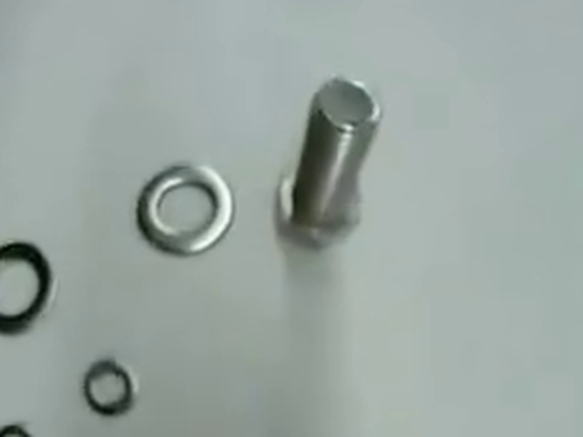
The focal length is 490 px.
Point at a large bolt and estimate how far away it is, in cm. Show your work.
Pixel: (327, 163)
Edge pixels: (299, 153), (362, 168)
Apparent span = sqrt((362 - 299)^2 + (168 - 153)^2) = 65 px
Actual span: about 1.9 cm
Depth = focal length * actual span / apparent span = 490 * 1.9 / 65 = 14.3 cm
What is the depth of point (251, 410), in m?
0.160
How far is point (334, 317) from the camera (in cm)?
17.1
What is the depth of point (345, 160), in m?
0.133
